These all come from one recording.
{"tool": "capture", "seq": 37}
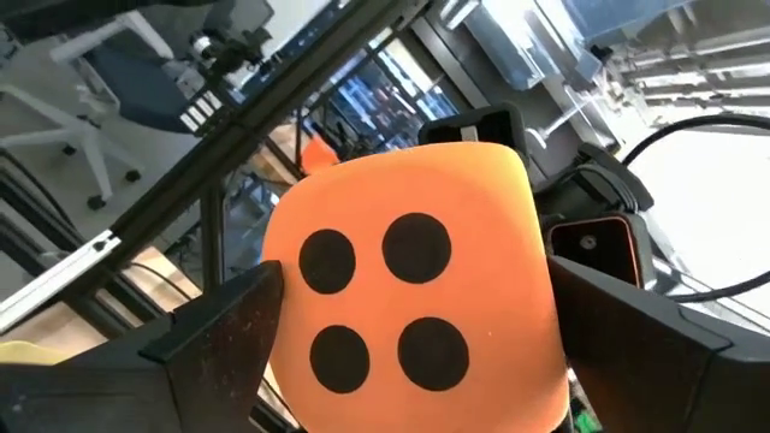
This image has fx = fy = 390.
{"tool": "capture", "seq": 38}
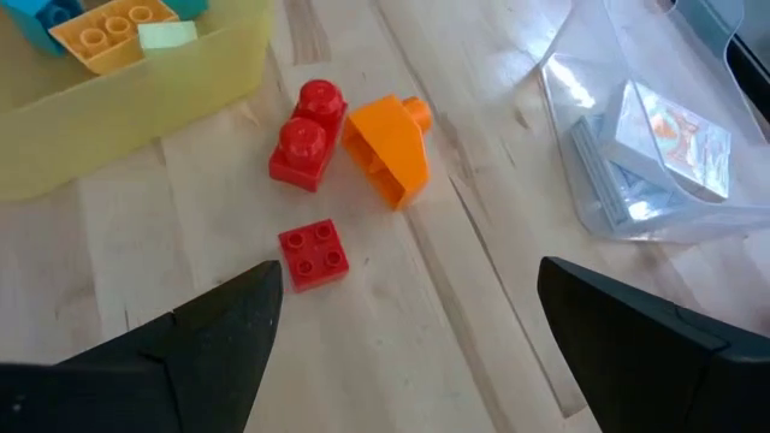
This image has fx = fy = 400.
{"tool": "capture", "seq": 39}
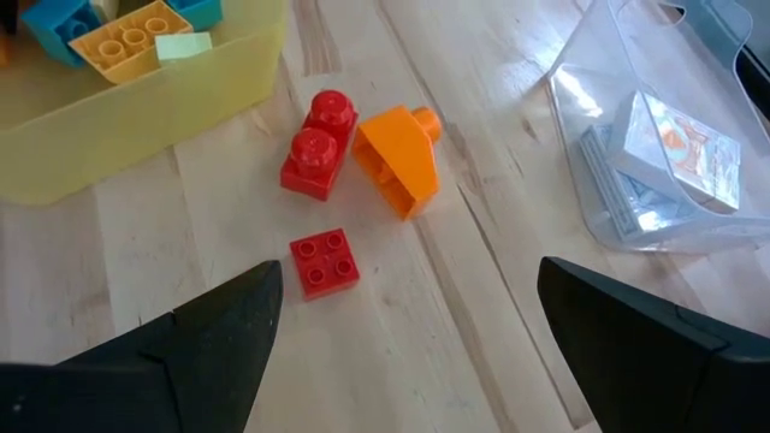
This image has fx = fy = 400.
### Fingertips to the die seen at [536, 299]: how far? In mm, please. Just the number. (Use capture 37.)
31

